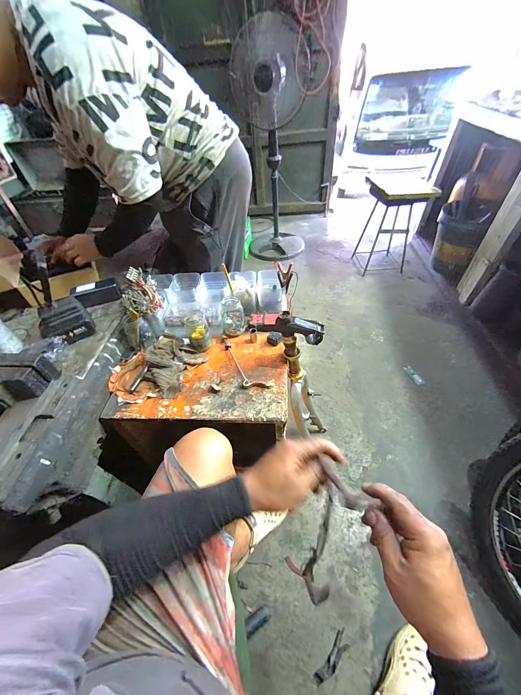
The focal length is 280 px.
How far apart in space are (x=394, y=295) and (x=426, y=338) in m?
0.356

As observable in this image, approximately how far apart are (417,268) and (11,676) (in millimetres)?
2252

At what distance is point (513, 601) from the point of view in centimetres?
68.2

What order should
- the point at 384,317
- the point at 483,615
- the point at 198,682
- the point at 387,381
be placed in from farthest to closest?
the point at 384,317 > the point at 387,381 > the point at 483,615 > the point at 198,682

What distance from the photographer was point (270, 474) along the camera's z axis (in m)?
0.371

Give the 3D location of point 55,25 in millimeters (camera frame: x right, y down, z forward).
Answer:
(-376, -593, 509)

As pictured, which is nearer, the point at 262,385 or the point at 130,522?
the point at 130,522

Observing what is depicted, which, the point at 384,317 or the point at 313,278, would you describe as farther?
the point at 313,278

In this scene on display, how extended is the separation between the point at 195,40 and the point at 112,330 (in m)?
2.224

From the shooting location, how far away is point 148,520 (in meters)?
0.359

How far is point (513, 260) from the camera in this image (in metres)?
1.264

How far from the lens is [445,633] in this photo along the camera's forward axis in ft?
0.862

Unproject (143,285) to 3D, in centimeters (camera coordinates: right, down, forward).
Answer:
(-33.6, -17.7, 79.4)

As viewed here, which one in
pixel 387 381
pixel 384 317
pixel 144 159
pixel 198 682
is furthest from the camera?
pixel 384 317

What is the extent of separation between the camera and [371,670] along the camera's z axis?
2.153 ft

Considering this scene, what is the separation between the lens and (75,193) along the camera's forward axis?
0.879 meters

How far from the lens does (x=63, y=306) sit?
2.272 ft

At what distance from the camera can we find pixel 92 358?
684mm

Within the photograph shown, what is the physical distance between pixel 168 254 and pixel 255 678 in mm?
1274

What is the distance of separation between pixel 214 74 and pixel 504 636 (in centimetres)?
302.0

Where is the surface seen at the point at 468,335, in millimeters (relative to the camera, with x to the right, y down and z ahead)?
(1033, -60, 1375)

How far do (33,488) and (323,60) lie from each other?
262.0 cm
